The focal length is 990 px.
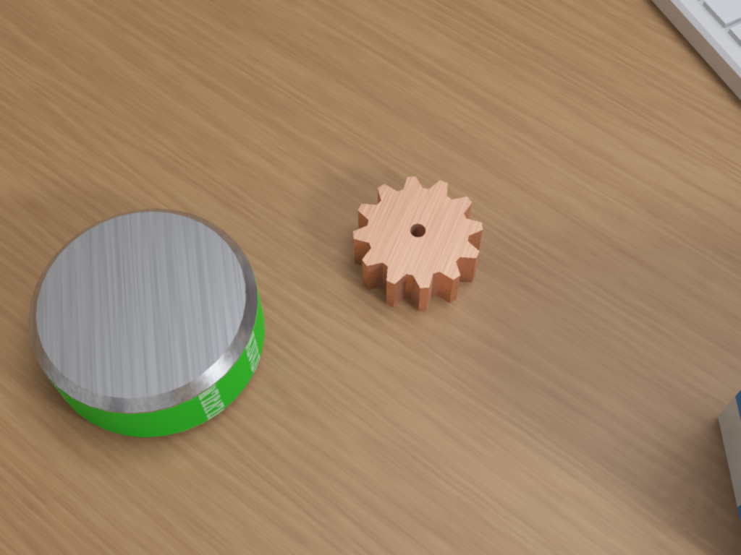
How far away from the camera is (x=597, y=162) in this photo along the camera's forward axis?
17.12 inches

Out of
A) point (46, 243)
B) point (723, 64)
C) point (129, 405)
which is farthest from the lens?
point (723, 64)

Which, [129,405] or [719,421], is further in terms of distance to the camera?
[719,421]

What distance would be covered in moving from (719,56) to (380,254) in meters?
0.189

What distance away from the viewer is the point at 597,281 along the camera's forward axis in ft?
1.335

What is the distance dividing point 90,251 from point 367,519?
0.144 meters

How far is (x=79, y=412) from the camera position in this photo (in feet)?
1.217

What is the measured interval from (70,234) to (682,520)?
10.62 inches

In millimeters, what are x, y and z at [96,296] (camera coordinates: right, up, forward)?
(-101, -7, 366)

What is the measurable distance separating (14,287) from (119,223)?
0.204 feet

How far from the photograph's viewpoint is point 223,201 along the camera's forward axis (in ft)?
1.398

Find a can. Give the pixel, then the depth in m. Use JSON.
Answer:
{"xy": [148, 322], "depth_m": 0.360}

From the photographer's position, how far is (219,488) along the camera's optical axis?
0.367 metres

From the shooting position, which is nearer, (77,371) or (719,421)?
(77,371)

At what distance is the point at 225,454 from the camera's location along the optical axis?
373mm

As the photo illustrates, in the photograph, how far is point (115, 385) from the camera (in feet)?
1.145

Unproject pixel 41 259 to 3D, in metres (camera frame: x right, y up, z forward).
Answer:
(-0.137, 0.007, 0.413)

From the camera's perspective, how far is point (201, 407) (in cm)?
36.2
